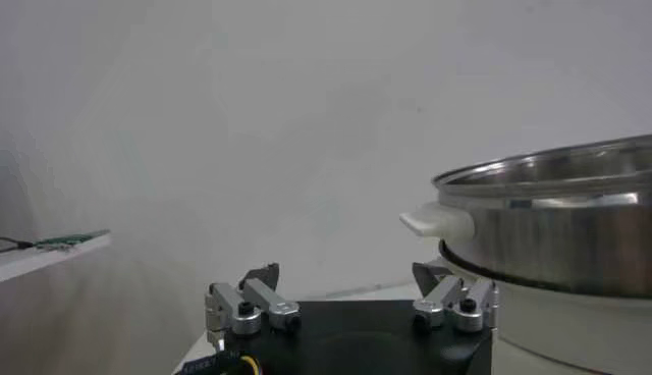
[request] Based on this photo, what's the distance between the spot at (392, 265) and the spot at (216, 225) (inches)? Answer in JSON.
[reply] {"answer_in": 13.9}
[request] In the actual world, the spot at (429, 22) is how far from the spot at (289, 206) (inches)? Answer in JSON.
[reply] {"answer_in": 16.7}
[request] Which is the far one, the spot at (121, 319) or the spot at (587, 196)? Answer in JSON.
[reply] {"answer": "spot at (121, 319)"}
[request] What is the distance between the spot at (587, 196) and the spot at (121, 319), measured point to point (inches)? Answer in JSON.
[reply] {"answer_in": 31.9}
